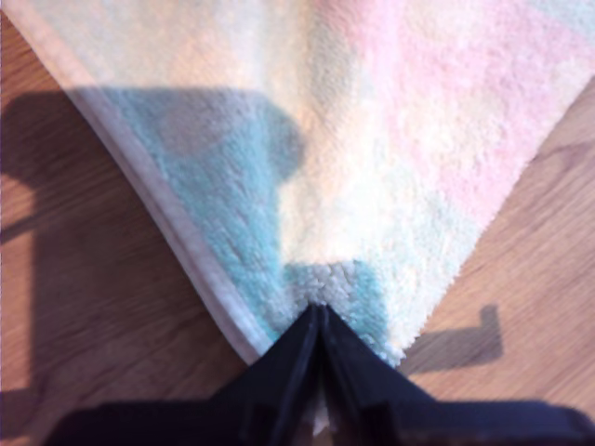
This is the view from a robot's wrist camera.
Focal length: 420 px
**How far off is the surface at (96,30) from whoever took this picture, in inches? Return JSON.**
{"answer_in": 4.5}

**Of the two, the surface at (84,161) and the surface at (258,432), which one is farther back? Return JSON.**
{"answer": "surface at (84,161)"}

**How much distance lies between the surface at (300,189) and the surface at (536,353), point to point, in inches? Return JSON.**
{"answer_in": 3.7}

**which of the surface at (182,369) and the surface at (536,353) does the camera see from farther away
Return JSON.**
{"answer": "surface at (536,353)"}

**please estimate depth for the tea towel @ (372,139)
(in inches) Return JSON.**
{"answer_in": 5.0}

